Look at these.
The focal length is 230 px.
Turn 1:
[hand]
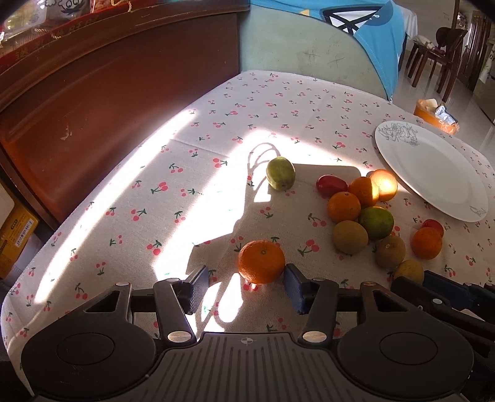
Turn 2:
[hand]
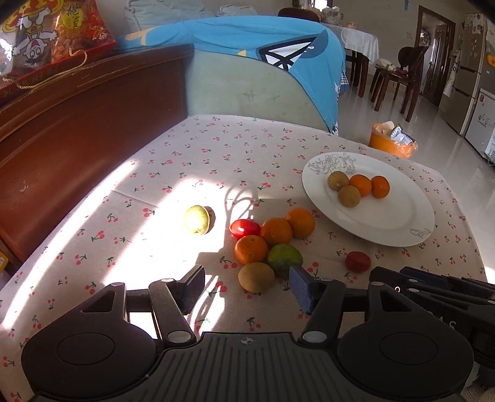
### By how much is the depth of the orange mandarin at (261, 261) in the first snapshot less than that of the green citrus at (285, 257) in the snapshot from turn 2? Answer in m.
0.045 meters.

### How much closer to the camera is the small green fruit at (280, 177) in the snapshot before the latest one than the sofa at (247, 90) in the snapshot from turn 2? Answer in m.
0.210 meters.

